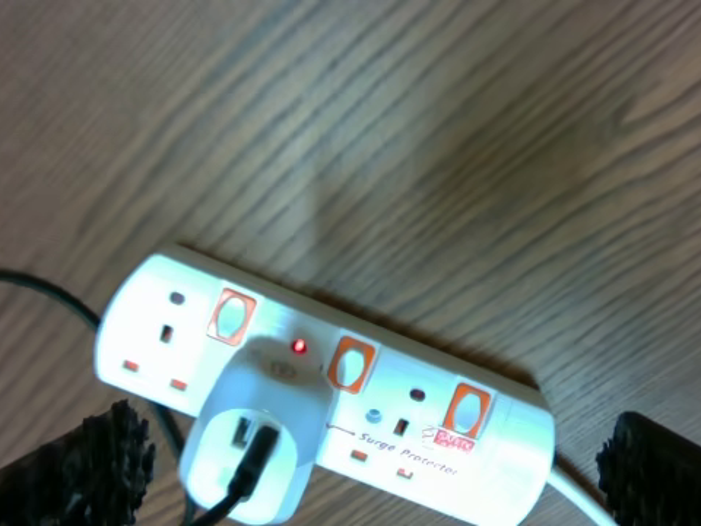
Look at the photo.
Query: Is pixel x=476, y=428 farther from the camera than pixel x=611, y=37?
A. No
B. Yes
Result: B. Yes
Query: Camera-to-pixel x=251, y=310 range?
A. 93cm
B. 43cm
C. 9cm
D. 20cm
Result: D. 20cm
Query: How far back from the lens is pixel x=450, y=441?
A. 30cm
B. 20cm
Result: B. 20cm
